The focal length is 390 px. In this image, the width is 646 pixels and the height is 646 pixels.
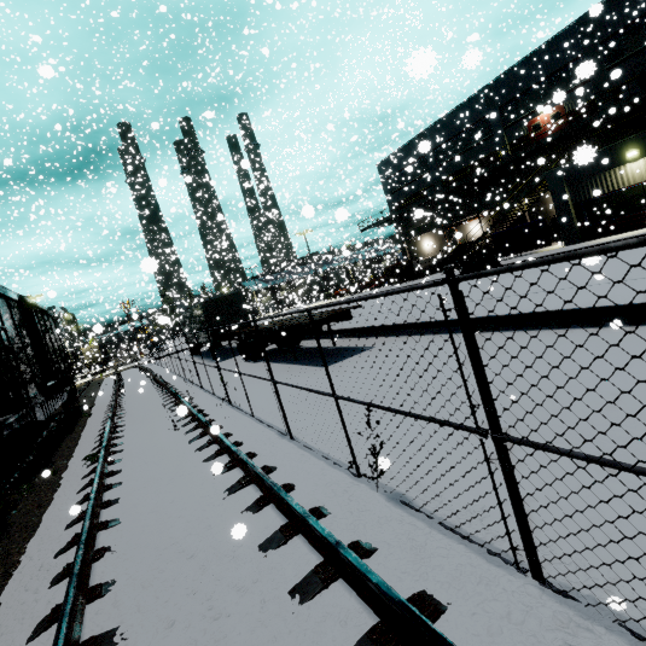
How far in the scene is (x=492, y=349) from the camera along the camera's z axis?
9.49 metres

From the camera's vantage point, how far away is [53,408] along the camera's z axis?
42.9 ft

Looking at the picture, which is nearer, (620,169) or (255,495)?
(255,495)

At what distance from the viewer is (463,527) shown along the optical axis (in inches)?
131

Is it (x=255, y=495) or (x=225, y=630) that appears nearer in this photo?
(x=225, y=630)

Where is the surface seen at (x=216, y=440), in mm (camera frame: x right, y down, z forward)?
(-1976, 2149, 7048)

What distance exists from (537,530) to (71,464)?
986 cm

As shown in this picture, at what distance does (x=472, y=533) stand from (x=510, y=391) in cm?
403

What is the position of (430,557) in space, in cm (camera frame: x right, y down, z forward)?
(80, 177, 302)

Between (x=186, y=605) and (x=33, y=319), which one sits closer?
(x=186, y=605)

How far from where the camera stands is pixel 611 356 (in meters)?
6.99

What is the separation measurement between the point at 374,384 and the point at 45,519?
687 centimetres

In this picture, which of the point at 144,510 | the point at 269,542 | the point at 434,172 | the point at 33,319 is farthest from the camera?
the point at 434,172

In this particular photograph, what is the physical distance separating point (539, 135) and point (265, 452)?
109 feet

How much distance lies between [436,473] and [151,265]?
3.71 m

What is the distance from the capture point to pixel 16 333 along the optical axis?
10.7 m

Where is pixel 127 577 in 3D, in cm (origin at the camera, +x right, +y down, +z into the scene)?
(-195, 252, 377)

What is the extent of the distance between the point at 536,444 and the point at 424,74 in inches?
79.5

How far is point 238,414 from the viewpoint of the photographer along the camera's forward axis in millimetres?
8677

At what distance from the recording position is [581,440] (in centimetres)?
432

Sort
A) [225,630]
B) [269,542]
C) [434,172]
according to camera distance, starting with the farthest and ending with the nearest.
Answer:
[434,172] > [269,542] > [225,630]

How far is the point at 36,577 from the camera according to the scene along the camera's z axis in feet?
14.3

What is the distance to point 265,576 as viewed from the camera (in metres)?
3.31
